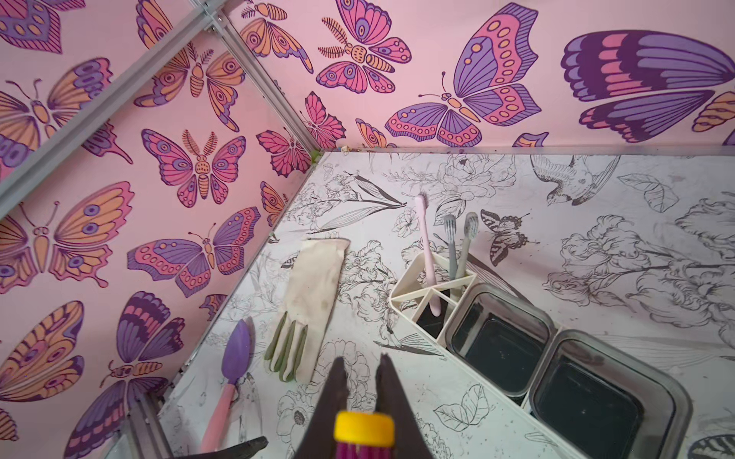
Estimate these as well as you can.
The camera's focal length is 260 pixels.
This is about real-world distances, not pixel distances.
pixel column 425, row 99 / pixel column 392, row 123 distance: 10.8 cm.
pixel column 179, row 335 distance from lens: 62.7 cm.
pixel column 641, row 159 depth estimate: 36.0 cm.
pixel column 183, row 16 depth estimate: 53.5 cm.
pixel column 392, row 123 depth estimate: 59.8 cm.
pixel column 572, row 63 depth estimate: 35.1 cm.
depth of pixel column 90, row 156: 46.6 cm.
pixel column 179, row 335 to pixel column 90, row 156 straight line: 40.2 cm.
